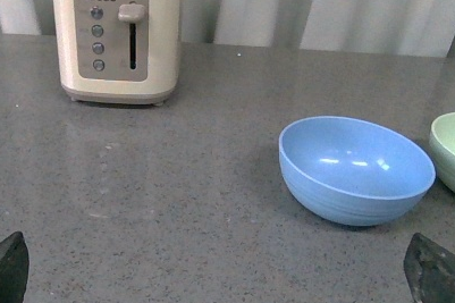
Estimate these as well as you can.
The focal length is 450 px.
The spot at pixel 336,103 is 0.0 cm above the table.
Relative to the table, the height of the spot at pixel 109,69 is 5.9 cm.
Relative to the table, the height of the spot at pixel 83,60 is 6.8 cm.
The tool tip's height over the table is 18.6 cm.
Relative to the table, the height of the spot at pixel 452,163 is 4.0 cm.
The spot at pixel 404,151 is 4.4 cm above the table.
